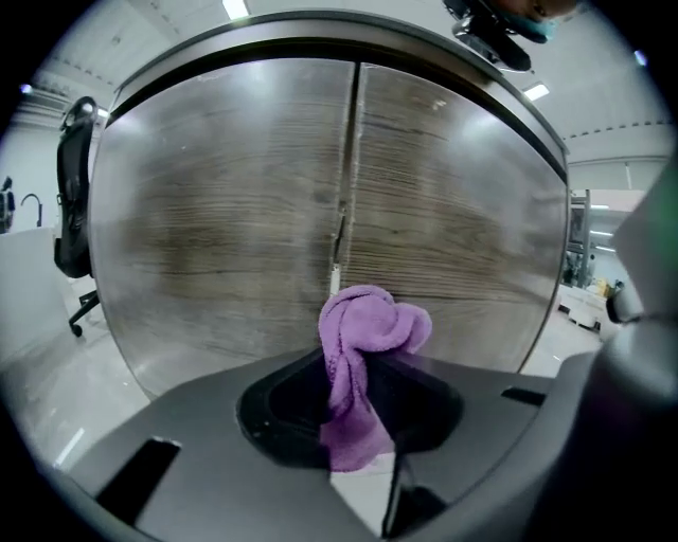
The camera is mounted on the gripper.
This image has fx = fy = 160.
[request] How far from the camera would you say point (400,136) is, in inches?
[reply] Around 3.9 inches.
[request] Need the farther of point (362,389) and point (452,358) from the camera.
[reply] Point (452,358).
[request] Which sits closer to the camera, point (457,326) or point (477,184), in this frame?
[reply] Point (477,184).
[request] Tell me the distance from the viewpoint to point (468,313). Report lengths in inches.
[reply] Around 5.3 inches.
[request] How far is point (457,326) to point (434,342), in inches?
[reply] Around 1.1 inches.
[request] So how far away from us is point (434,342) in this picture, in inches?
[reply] Around 5.4 inches.
